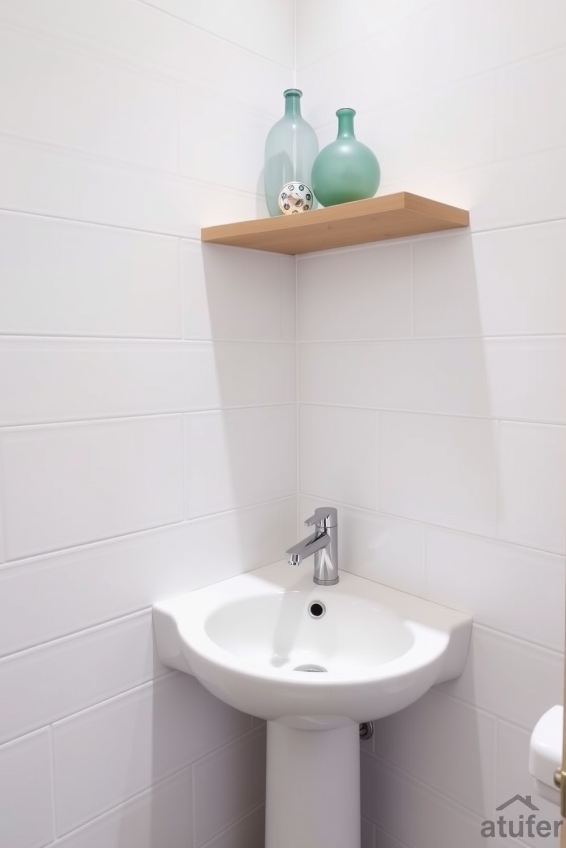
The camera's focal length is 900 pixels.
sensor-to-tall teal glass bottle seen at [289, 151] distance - 163 cm
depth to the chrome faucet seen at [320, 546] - 163 cm
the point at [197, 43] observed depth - 159 cm
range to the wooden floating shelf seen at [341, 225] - 149 cm
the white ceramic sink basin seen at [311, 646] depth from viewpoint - 165 cm
